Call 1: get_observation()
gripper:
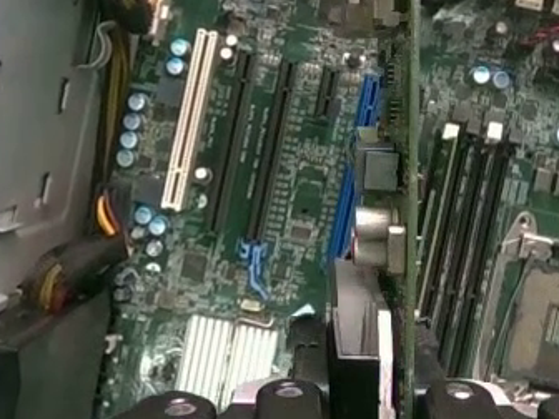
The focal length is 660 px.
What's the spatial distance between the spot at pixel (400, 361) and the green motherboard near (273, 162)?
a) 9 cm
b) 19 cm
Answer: b) 19 cm
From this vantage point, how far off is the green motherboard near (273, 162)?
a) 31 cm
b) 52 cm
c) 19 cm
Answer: a) 31 cm
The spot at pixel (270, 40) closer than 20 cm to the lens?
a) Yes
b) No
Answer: b) No
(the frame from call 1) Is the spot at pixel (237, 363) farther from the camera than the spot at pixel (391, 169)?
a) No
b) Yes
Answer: b) Yes
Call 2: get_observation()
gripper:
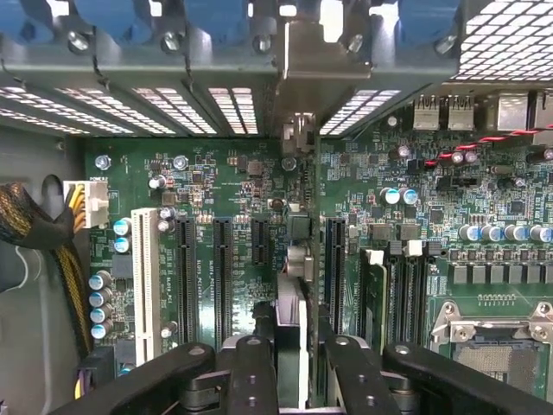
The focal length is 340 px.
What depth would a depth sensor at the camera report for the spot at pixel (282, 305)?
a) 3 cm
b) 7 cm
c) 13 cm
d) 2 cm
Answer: c) 13 cm
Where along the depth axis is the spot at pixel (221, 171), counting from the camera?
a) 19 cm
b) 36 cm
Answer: a) 19 cm
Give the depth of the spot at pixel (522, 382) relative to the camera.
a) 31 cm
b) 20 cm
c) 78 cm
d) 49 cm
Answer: b) 20 cm
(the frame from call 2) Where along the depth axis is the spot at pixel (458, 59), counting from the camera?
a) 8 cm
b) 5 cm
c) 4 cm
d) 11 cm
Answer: a) 8 cm
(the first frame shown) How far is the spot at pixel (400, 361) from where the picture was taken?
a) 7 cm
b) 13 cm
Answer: b) 13 cm
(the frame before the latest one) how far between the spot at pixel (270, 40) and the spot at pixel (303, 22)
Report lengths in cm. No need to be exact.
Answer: 2 cm.
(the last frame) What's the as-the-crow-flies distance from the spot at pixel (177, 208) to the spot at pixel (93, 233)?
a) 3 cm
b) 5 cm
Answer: b) 5 cm
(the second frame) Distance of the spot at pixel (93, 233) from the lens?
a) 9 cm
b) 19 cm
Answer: b) 19 cm
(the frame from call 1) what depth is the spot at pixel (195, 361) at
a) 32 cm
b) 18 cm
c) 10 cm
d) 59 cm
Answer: a) 32 cm
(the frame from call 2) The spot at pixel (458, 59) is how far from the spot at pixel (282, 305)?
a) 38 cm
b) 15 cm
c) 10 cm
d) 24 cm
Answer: c) 10 cm
